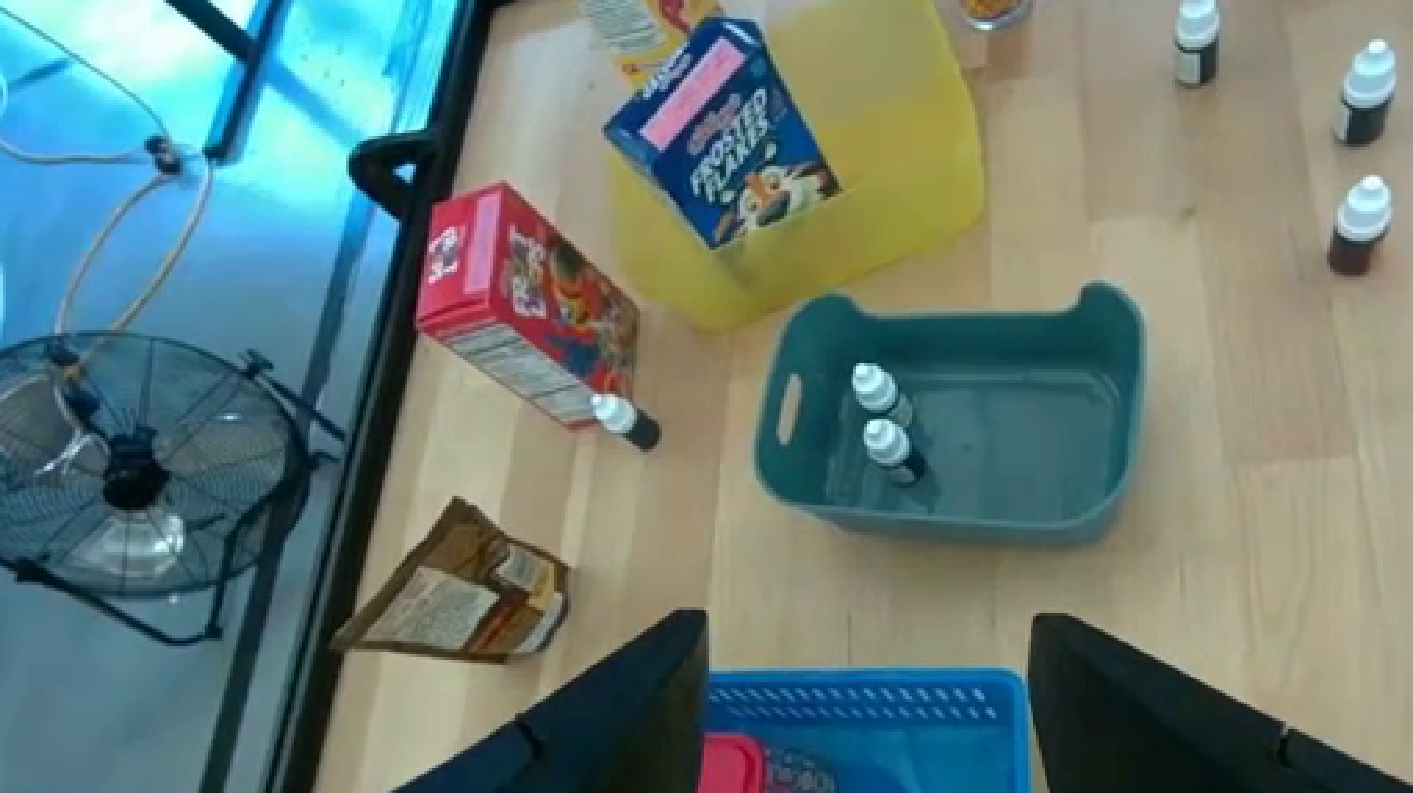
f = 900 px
> Going from the blue carton near <710, 134> to the red carton near <527, 309>, what are the camera-frame left/right, up/down and forward/back distances? I need it in meters.
left 0.090, down 0.071, forward 0.031
> If the robot picked up the yellow tray near <860, 40> and carried it over to the red carton near <527, 309>, would it move up or down in the image?
down
> When the yellow tray near <860, 40> is moved to the red carton near <527, 309>, does it go right or left in the photo?
left
> Quick check: is the red carton near <527, 309> more than 0.13 metres wide?
nope
